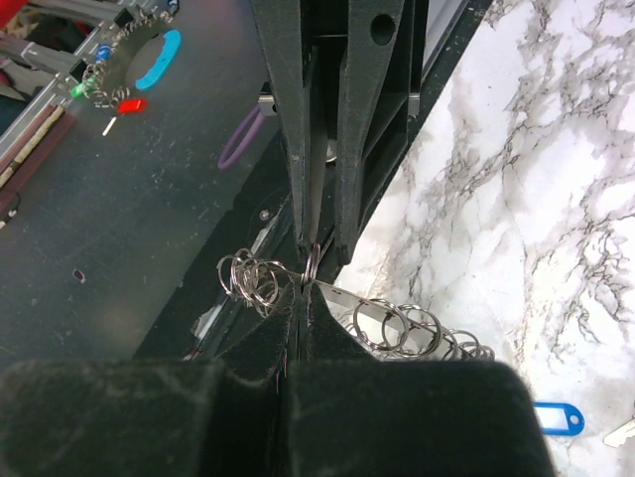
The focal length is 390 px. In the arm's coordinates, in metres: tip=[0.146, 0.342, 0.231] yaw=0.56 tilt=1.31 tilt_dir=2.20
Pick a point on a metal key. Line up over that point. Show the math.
Metal key: pixel (616, 442)
Going straight down, the gripper lands at: (371, 363)
Offset right in the image ≈ 0.172 m
Offset up in the image ≈ -0.062 m
Image right, in the arm's axes = (cos(yaw), sin(yaw)) = (cos(0.56), sin(0.56)) = (0.847, 0.531)
Image up, in the arm's axes = (-sin(yaw), cos(yaw)) = (-0.531, 0.847)
Move = offset right · image right + offset up · image up = 0.172 · (0.847, 0.531) + (-0.062) · (-0.531, 0.847) = (0.179, 0.039) m
New position = tip + move = (0.146, 0.342) + (0.179, 0.039) = (0.325, 0.381) m
Distance to move = √(0.179² + 0.039²) = 0.183 m
Lined up before moving (within 0.02 m)? 0.183 ≥ 0.02, so no
